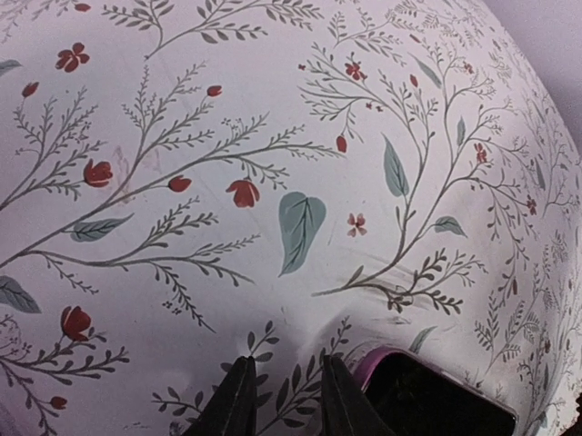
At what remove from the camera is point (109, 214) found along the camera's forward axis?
9.5cm

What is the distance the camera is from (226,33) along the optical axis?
0.13 metres

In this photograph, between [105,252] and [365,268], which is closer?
[105,252]

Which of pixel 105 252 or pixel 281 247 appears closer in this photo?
pixel 105 252

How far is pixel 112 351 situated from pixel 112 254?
0.108 feet

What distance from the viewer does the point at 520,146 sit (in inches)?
8.45

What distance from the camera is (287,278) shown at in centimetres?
11.3

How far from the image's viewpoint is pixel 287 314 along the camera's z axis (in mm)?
109

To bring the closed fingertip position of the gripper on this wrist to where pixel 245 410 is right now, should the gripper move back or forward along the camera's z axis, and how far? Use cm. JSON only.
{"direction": "back", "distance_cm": 2.2}

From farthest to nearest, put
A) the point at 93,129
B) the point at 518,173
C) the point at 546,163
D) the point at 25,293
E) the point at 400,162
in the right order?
the point at 546,163, the point at 518,173, the point at 400,162, the point at 93,129, the point at 25,293

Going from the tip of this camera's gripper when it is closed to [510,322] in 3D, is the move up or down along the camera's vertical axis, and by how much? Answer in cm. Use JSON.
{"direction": "down", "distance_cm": 1.9}

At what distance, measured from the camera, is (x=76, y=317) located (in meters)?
0.08

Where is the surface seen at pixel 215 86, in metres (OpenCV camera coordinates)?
(-0.031, -0.054, 0.122)

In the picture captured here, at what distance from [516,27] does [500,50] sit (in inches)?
4.46

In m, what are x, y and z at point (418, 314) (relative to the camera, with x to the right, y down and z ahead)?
(0.060, 0.047, 0.130)

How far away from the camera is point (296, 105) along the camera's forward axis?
13.4cm

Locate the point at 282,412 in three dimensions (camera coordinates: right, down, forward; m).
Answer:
(-0.002, 0.074, 0.098)

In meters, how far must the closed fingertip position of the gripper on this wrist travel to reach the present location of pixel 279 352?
0.01

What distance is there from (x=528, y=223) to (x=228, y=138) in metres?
0.22

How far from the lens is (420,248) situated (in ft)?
0.46

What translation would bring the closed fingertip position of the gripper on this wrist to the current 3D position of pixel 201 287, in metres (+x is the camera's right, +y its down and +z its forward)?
(-0.030, -0.027, 0.007)

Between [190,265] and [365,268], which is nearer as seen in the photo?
[190,265]

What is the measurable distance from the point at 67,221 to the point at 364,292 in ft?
0.38

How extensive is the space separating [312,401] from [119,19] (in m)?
0.19

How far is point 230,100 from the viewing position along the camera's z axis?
0.404ft

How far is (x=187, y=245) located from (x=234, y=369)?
0.04 m

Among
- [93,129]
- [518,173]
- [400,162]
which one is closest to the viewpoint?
[93,129]
